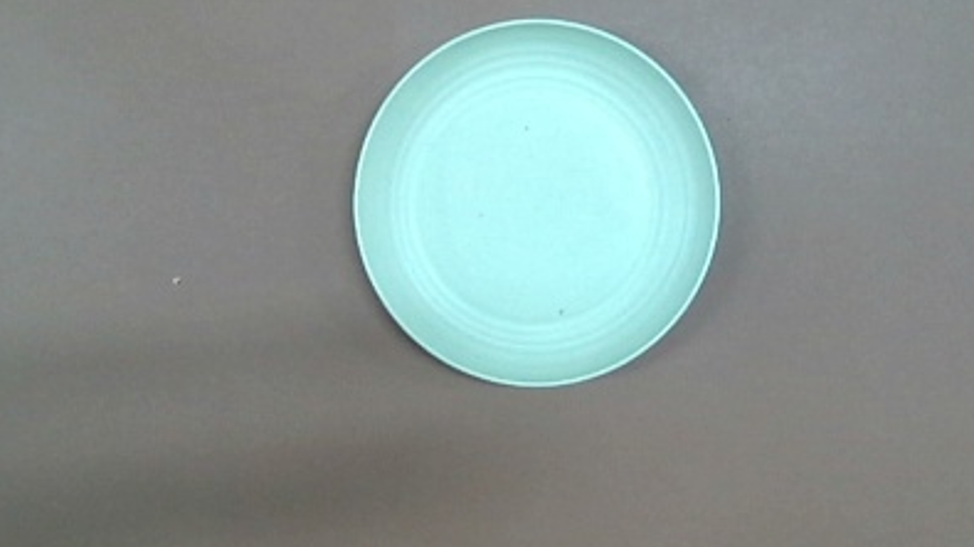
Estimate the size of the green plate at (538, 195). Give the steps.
Physical size ≈ 22.7 cm
Opposite edges: (537, 20), (537, 385)
Apparent size = 385 - 20 = 365 px
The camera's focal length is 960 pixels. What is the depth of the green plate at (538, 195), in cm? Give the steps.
Distance = focal length × physical size / apparent size = 960 × 22.7 / 365 = 59.7 cm
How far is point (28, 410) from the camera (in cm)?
62.8
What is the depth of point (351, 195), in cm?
61.2
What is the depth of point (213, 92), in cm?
60.6
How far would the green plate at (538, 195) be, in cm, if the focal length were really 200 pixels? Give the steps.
Distance = focal length × physical size / apparent size = 200 × 22.7 / 365 = 12.4 cm
